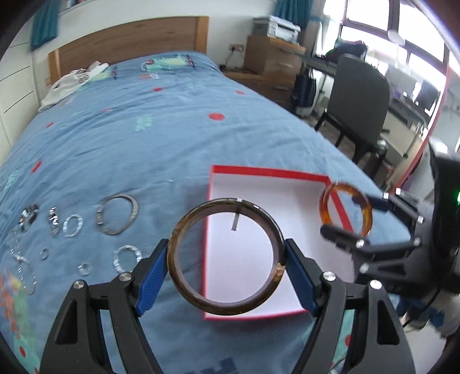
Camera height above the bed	8.1 inches
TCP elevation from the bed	3.3 inches
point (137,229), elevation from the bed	0.0 inches
